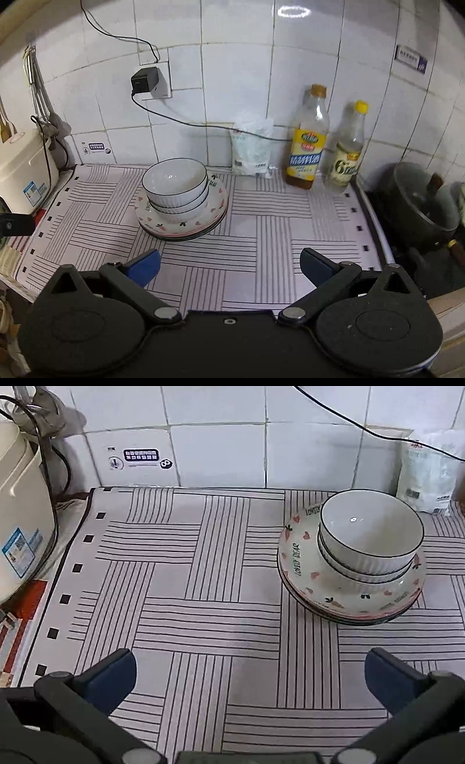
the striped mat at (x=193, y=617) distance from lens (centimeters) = 46.2
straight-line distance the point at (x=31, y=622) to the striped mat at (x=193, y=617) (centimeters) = 25.1
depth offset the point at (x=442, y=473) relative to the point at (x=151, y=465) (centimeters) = -10.0
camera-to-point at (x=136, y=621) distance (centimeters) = 46.5
